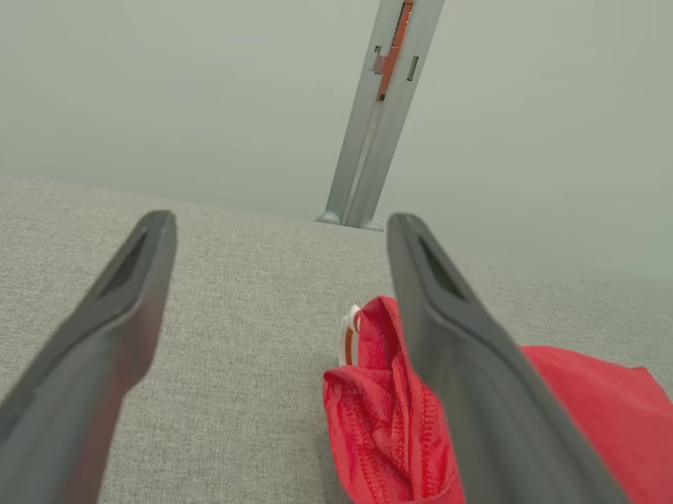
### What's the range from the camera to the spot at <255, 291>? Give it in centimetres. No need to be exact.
37

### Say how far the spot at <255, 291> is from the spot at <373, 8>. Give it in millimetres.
497

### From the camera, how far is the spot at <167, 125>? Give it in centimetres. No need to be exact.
73

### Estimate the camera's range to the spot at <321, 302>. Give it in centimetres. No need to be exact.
38

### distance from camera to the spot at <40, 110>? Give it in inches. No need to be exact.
27

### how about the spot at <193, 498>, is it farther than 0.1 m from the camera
Yes

